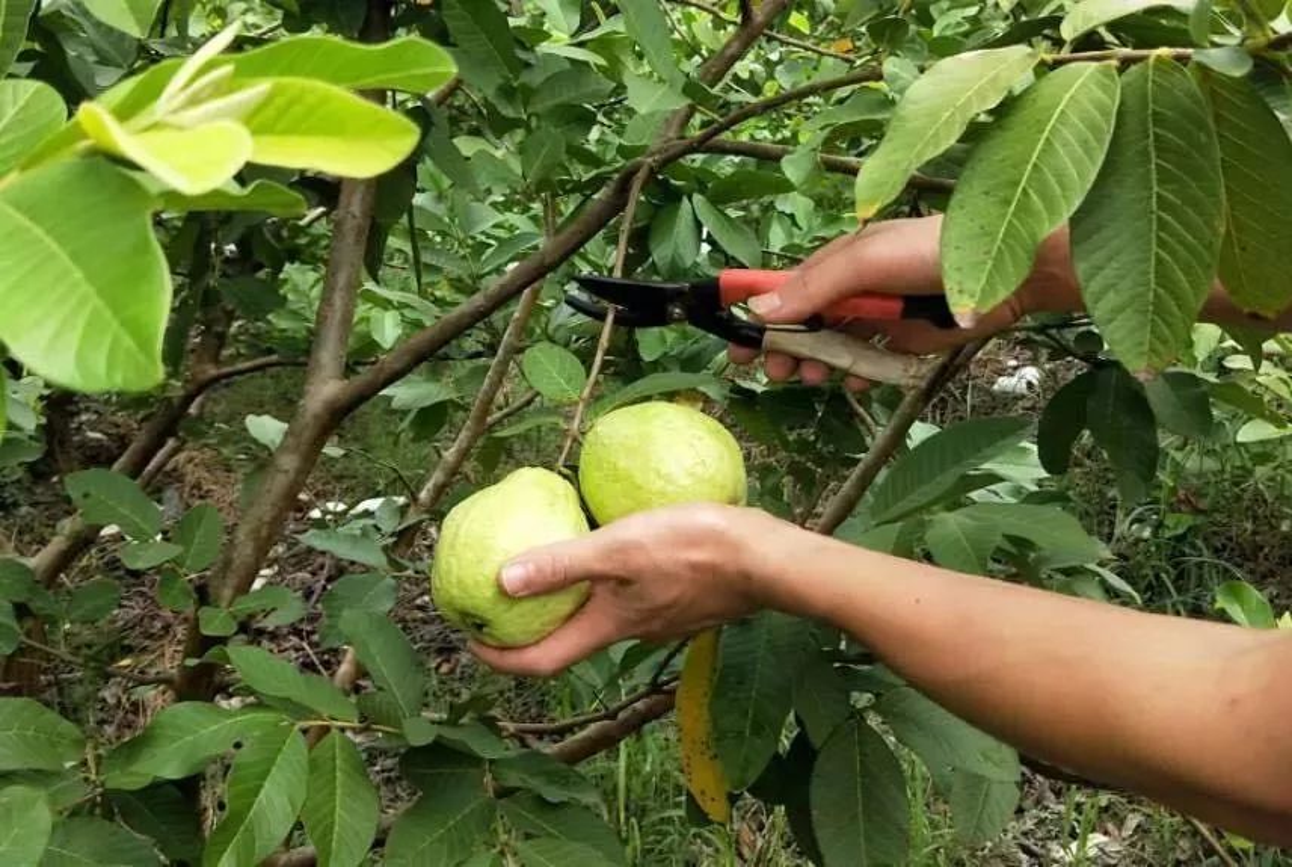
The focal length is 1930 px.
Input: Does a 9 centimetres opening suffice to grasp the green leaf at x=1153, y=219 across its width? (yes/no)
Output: Yes
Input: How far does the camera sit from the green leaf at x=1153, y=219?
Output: 75.8 centimetres
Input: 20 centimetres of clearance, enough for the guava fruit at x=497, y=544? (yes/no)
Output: Yes
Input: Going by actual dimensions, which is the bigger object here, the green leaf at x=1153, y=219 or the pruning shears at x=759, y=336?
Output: The pruning shears
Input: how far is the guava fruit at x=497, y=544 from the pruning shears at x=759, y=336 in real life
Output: 21.1 centimetres
